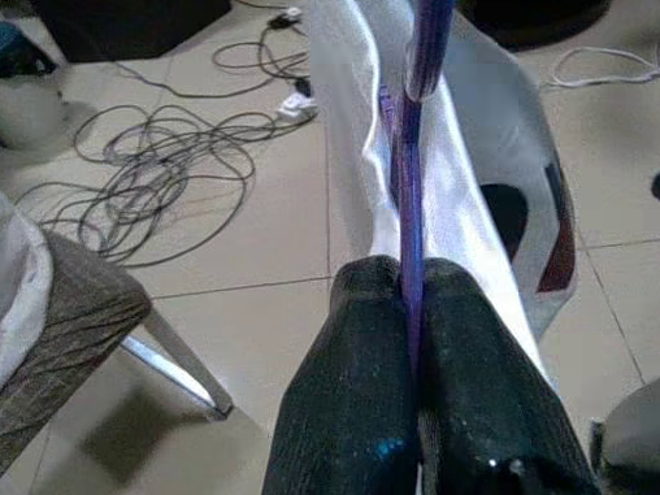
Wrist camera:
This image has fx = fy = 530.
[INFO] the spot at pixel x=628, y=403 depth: 21.2 inches
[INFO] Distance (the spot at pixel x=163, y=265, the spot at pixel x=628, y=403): 39.8 inches
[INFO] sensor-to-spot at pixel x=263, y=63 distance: 67.0 inches
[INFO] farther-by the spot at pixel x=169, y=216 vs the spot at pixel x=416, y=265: 49.7 inches
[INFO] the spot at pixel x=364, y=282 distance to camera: 3.2 inches
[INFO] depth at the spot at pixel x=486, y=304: 3.0 inches
